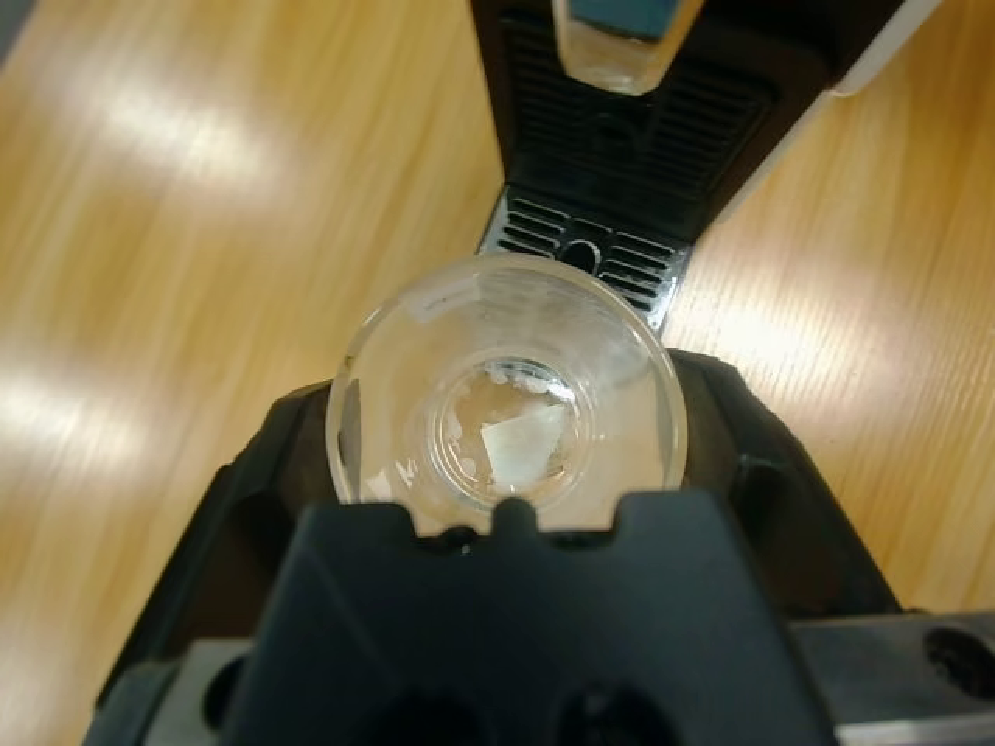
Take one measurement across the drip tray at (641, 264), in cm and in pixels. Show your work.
Actual size: about 8.1 cm
Opposite edges: (492, 219), (675, 289)
Size in the image = sqrt((675 - 492)^2 + (289 - 219)^2) = 196 px
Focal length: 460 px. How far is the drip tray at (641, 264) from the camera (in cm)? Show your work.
Distance from the camera = focal length * actual size / size in the image = 460 * 8.1 / 196 = 19.0 cm
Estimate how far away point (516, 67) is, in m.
0.123
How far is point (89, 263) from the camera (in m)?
0.234
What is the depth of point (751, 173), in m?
0.138
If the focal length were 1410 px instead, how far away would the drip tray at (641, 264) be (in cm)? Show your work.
Distance from the camera = focal length * actual size / size in the image = 1410 * 8.1 / 196 = 58.3 cm
